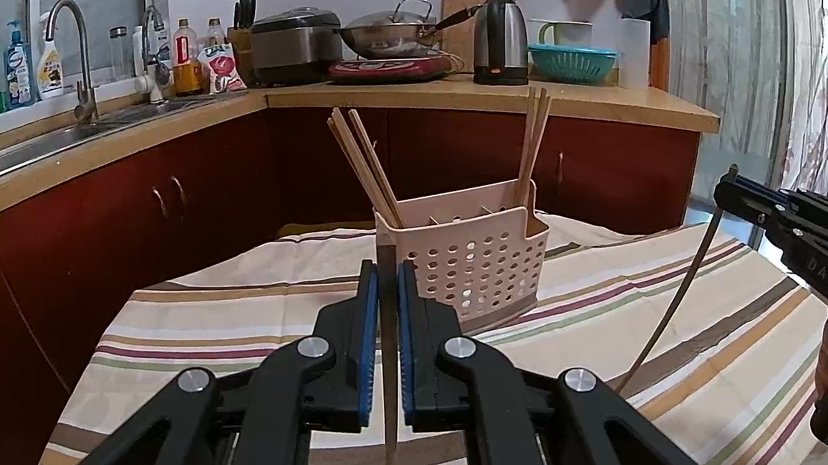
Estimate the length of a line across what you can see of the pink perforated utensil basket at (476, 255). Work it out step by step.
Physical size: about 13.7 cm
Opposite edges: (454, 191), (477, 317)
Size in pixels = sqrt((477 - 454)^2 + (317 - 191)^2) = 128 px
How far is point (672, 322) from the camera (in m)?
0.35
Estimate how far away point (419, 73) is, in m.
0.99
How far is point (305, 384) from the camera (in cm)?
6.7
